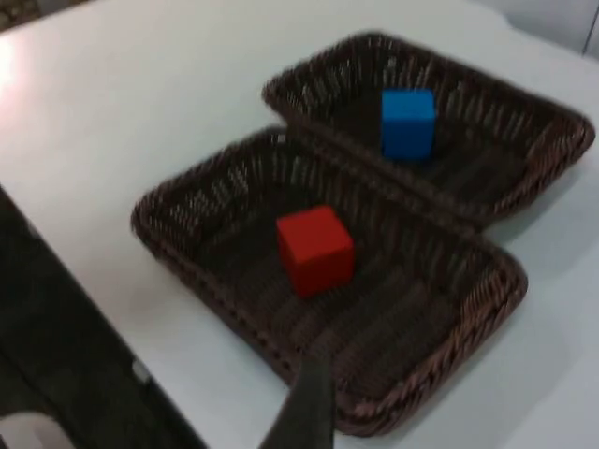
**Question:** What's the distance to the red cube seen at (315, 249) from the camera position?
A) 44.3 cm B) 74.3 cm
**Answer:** A

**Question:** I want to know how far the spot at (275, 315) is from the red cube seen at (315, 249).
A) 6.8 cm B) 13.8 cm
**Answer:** A

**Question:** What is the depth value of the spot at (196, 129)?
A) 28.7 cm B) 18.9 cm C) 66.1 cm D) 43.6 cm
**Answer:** C

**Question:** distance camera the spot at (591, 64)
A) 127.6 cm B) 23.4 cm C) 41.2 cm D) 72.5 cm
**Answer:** D

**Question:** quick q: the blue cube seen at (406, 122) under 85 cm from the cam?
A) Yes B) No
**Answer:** A

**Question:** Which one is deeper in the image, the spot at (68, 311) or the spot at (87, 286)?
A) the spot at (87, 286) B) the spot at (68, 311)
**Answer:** B

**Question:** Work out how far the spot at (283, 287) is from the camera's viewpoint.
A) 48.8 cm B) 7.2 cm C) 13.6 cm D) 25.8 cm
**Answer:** A

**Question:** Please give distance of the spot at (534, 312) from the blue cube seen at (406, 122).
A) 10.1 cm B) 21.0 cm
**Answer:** B

